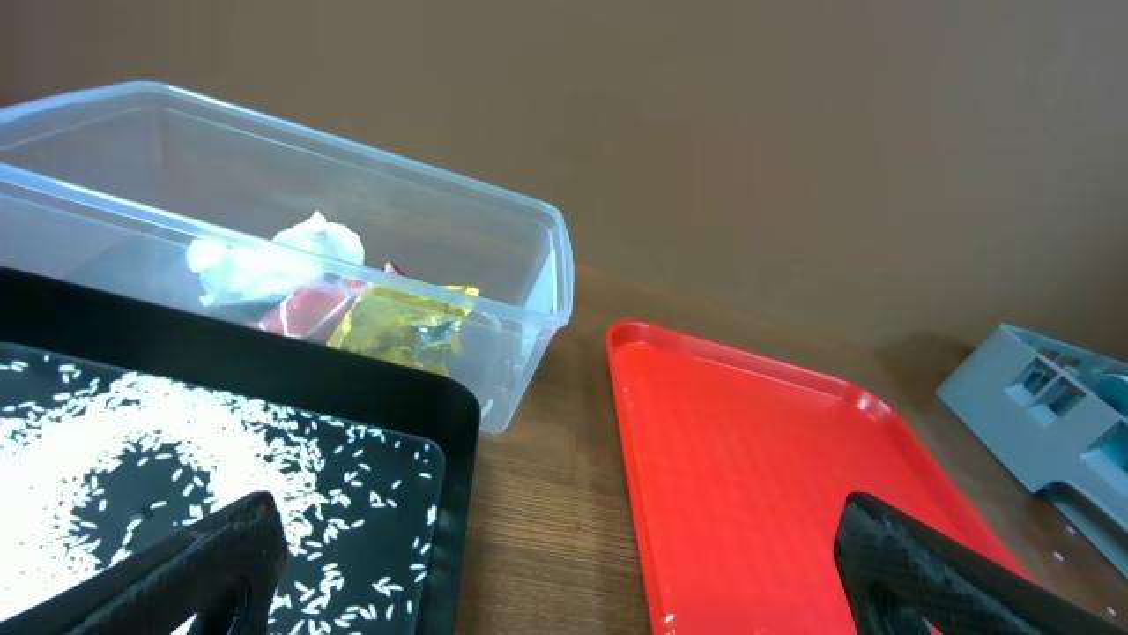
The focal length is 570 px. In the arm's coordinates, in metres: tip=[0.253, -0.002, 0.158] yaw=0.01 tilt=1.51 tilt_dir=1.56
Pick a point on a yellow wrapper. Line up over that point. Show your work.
Yellow wrapper: pixel (400, 327)
Spot straight below the gripper: below the image
Gap right in the image ≈ -0.055 m
Gap up in the image ≈ 0.194 m
Image right, in the arm's axes = (cos(yaw), sin(yaw)) = (cos(0.01), sin(0.01)) = (1.000, 0.010)
Image up, in the arm's axes = (-sin(yaw), cos(yaw)) = (-0.010, 1.000)
Move = gap right × image right + gap up × image up = -0.055 × (1.000, 0.010) + 0.194 × (-0.010, 1.000) = (-0.057, 0.193) m
Target = tip + move = (0.253, -0.002) + (-0.057, 0.193) = (0.196, 0.191) m
Length of the move = √((-0.057)² + 0.193²) = 0.201 m
Lined up before the move (within 0.02 m)? 0.201 ≥ 0.02, so no
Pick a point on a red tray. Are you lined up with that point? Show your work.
Red tray: pixel (758, 438)
Spot straight below the gripper: below the image
Gap right in the image ≈ 0.221 m
Gap up in the image ≈ 0.281 m
Image right, in the arm's axes = (cos(yaw), sin(yaw)) = (cos(0.01), sin(0.01)) = (1.000, 0.010)
Image up, in the arm's axes = (-sin(yaw), cos(yaw)) = (-0.010, 1.000)
Move = gap right × image right + gap up × image up = 0.221 × (1.000, 0.010) + 0.281 × (-0.010, 1.000) = (0.218, 0.283) m
Target = tip + move = (0.253, -0.002) + (0.218, 0.283) = (0.471, 0.281) m
Length of the move = √(0.218² + 0.283²) = 0.357 m
Lined up (within 0.02 m)? 0.357 ≥ 0.02, so no
